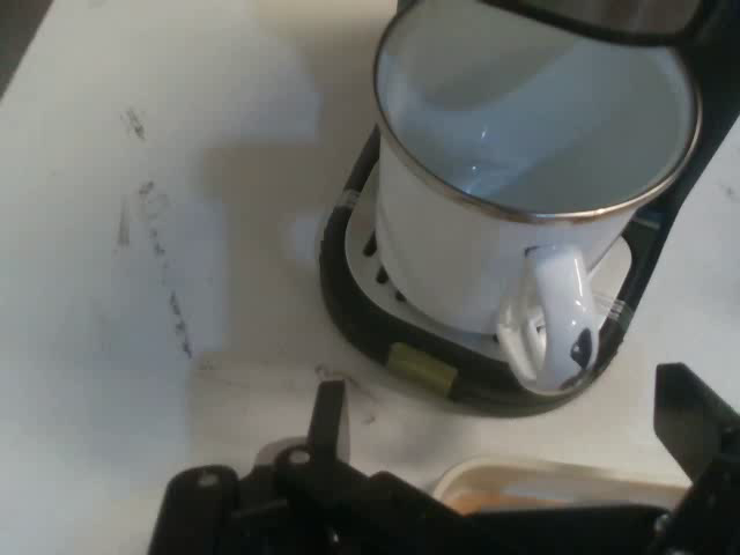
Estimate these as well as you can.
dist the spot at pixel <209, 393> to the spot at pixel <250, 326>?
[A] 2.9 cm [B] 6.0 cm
A
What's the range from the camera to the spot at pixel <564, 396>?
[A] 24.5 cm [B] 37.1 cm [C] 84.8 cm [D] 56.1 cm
A
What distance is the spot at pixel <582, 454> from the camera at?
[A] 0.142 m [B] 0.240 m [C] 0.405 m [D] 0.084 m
B
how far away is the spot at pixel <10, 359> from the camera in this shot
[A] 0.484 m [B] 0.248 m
B
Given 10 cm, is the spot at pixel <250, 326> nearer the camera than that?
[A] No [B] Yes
A
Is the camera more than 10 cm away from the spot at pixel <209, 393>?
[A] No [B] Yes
B
